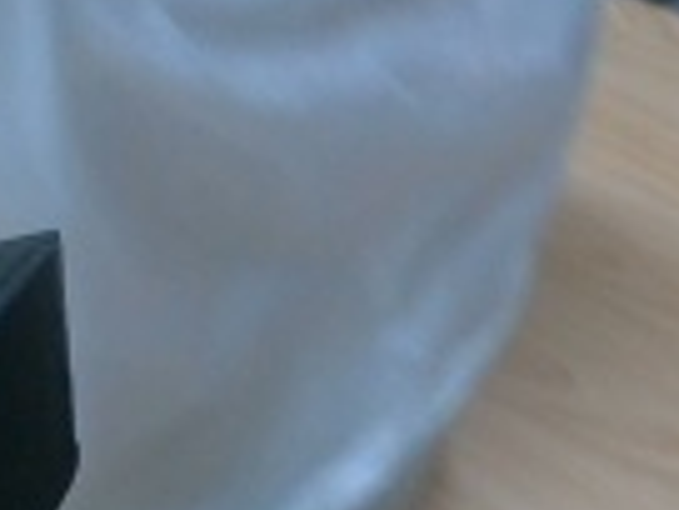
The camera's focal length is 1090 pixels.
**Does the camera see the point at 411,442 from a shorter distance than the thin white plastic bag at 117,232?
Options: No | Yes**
No

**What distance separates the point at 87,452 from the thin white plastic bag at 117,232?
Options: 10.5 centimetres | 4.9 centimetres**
4.9 centimetres

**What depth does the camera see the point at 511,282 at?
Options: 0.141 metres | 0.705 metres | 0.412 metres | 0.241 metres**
0.241 metres

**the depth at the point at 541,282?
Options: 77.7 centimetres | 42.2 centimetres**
42.2 centimetres

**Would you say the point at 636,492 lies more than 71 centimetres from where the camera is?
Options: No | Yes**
No

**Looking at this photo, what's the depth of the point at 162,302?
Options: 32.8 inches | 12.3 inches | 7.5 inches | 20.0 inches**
7.5 inches

